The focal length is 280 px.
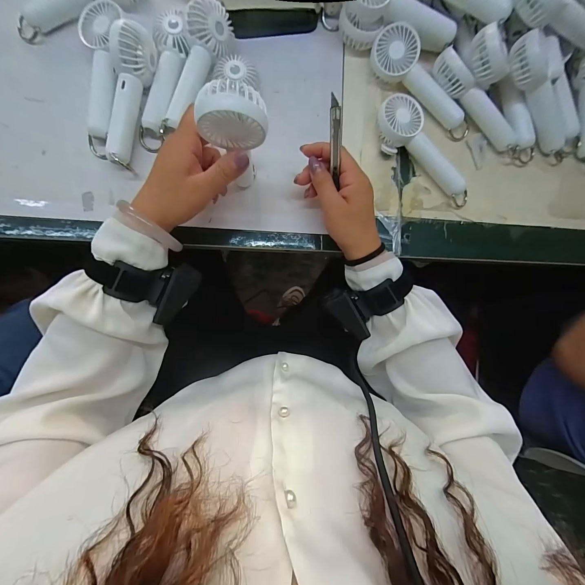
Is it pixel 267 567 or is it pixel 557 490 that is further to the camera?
pixel 557 490

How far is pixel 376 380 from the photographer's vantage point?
392 millimetres

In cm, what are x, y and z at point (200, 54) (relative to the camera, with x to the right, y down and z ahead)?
(-10.8, -27.8, 32.3)

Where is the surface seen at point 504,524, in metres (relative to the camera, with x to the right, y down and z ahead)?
(0.141, 0.154, 0.184)

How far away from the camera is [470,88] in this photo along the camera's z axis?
1.148 ft

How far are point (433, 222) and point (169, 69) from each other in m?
0.381

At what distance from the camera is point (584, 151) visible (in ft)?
1.245

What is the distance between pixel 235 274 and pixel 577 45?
38.88 inches

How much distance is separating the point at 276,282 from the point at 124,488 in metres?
0.938

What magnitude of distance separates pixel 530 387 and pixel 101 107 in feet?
2.501

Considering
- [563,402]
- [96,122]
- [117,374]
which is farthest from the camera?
[563,402]

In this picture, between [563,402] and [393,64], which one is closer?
[393,64]

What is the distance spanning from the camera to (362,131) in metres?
0.365

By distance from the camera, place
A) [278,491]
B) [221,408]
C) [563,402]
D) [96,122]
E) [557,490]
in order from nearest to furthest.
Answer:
1. [278,491]
2. [221,408]
3. [96,122]
4. [563,402]
5. [557,490]

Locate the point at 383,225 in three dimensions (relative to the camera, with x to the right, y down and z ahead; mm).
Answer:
(120, -89, 366)

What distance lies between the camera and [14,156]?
325mm

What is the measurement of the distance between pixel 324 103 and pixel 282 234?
188 millimetres

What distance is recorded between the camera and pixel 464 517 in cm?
17.8

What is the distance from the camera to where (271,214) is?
362 millimetres

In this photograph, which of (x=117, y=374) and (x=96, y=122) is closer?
(x=117, y=374)

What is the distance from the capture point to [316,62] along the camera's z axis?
14.68 inches

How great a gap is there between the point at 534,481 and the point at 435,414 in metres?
1.261

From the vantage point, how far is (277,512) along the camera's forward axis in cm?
17.0
